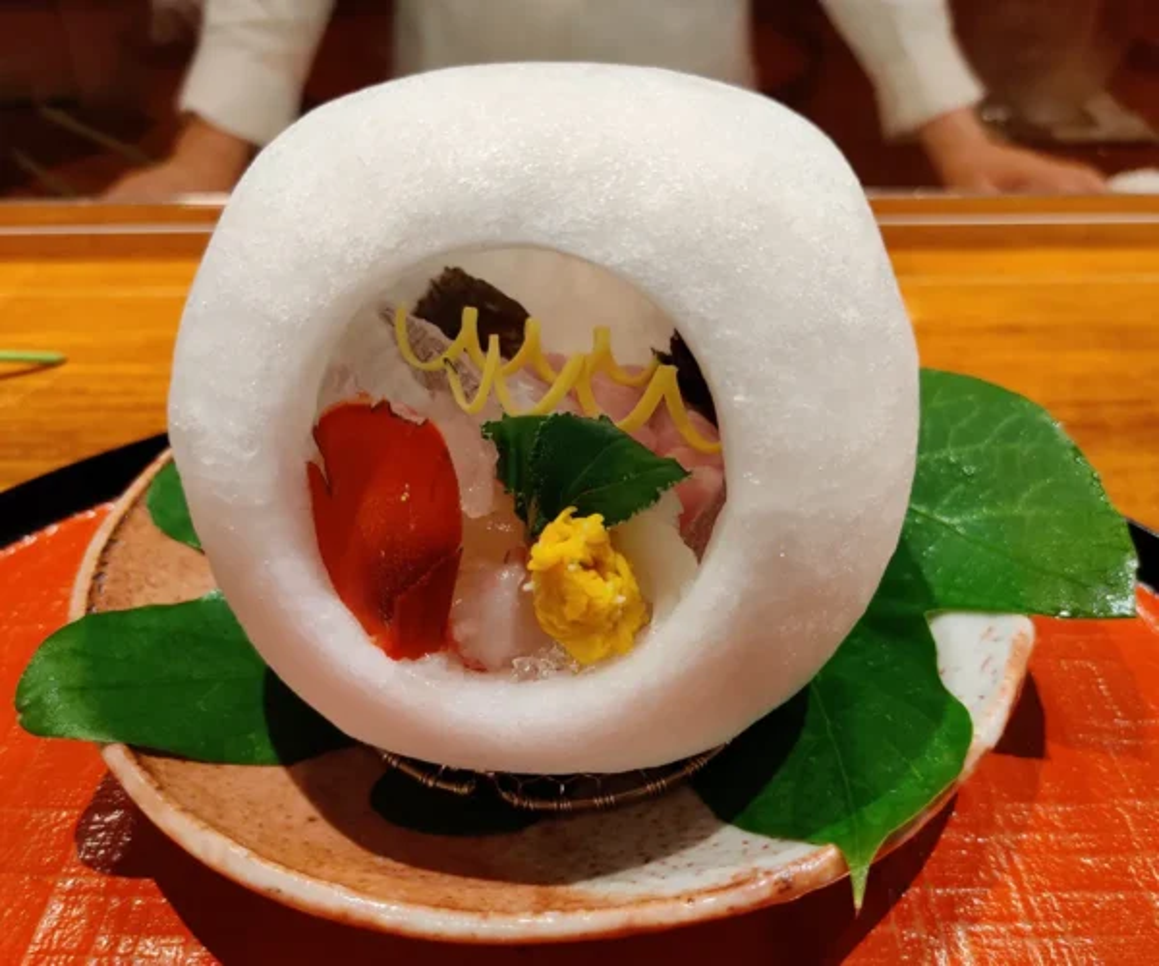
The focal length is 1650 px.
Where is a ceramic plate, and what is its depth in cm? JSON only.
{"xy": [481, 874], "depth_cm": 33.7}
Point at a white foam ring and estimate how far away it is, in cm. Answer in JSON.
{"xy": [669, 238], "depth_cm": 30.8}
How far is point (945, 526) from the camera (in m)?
0.404
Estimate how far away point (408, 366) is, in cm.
34.7
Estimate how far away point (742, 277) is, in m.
0.309
